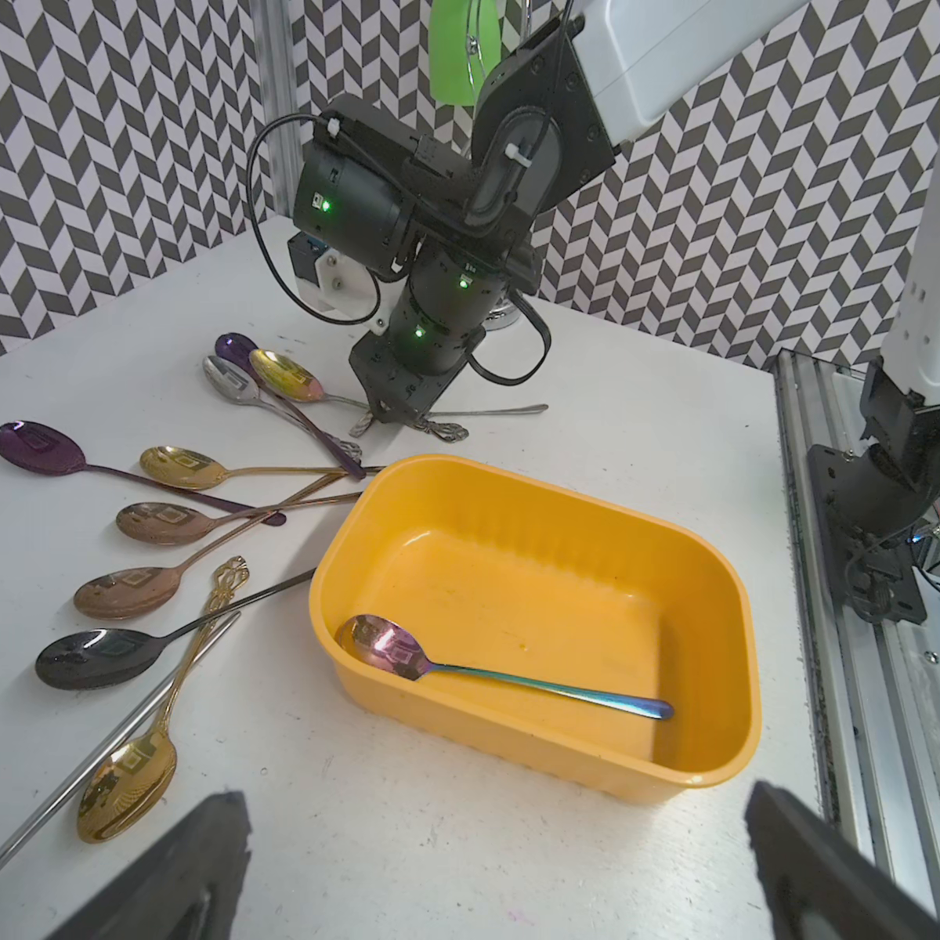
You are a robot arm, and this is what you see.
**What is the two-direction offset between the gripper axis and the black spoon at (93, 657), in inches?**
left by 7.8 inches; down by 4.3 inches

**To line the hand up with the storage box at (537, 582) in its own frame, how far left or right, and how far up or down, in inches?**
right by 2.1 inches; down by 5.2 inches

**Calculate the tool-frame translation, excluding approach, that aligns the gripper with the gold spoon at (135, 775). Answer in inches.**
left by 6.2 inches; down by 5.4 inches

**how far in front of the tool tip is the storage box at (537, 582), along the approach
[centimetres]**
approximately 25.1 centimetres

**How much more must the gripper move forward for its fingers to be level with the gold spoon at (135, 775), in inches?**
approximately 4.2 inches

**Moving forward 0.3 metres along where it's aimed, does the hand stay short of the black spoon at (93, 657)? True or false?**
false

